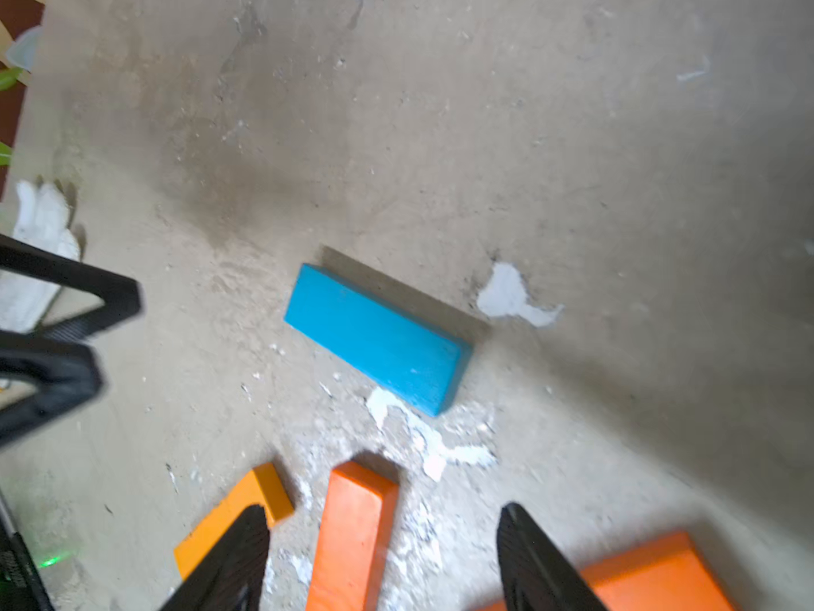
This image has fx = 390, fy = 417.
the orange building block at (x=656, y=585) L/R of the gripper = Right.
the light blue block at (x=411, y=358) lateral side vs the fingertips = Right.
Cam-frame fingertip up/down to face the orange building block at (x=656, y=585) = Down.
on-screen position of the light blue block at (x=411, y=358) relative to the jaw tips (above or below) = Above.
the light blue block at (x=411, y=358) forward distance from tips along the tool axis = 69 millimeters.
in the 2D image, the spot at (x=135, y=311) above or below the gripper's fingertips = Above.
